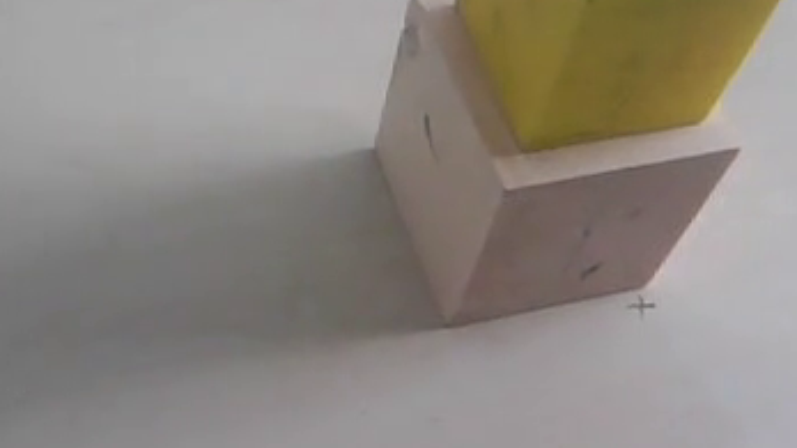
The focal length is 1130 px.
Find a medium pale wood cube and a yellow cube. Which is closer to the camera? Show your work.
Medium pale wood cube: at (515, 230), depth ≈ 33.5 cm
Yellow cube: at (596, 56), depth ≈ 29.4 cm
Compare the depths: 29.4 < 33.5
Closer to the camera: yellow cube
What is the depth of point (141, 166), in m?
0.39
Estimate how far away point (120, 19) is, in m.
0.43
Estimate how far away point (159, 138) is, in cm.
40.2
